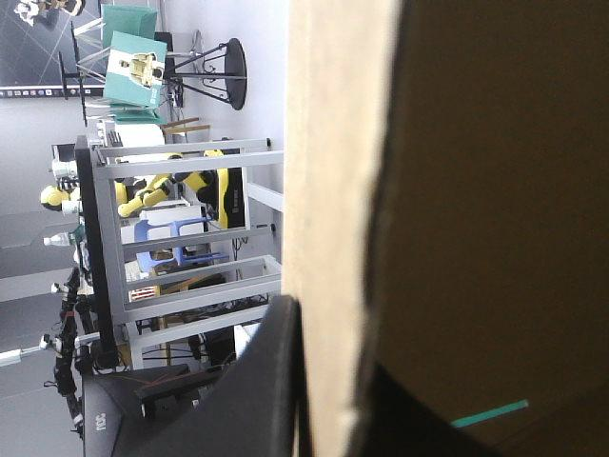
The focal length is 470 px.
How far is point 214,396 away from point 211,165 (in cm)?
209.5

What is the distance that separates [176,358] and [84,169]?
112.9 centimetres

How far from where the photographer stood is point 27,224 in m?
5.474

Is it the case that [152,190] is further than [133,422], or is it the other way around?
[152,190]

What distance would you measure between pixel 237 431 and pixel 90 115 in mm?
4864

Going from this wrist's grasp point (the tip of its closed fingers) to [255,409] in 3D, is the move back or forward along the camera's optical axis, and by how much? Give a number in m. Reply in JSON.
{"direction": "back", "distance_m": 0.051}

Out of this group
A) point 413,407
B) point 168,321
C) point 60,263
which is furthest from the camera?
point 60,263

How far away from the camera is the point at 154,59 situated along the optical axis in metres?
4.407

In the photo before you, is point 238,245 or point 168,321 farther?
point 238,245

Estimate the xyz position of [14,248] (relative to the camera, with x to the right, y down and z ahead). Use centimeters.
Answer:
(-331.1, 50.9, 551.0)

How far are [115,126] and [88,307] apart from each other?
8.017 ft

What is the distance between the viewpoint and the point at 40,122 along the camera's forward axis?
5184 mm

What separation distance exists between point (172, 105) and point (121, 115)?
1.125m

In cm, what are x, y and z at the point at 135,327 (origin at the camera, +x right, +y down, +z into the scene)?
(-76.3, 56.5, 219.1)

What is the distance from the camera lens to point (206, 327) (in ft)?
7.193

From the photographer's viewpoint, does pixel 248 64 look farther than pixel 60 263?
No

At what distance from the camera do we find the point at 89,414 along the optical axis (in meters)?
1.501

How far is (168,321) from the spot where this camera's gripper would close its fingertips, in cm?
264.4

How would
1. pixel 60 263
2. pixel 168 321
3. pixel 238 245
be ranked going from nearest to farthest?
pixel 168 321, pixel 238 245, pixel 60 263

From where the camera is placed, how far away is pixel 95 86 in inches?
178.38

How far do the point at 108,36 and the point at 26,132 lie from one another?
166.8cm

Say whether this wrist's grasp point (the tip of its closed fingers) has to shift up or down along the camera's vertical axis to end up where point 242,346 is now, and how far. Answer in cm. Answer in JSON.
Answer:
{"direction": "down", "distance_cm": 46.3}

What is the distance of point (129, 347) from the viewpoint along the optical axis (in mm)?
2098

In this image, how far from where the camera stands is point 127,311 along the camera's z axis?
2.051 m

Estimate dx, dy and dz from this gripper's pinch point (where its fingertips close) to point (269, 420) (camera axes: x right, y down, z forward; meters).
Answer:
(-0.006, -0.001, -0.054)

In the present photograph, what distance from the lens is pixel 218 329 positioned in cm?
236.7

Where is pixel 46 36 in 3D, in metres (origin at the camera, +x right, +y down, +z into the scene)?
(-2.645, -1.753, 4.945)
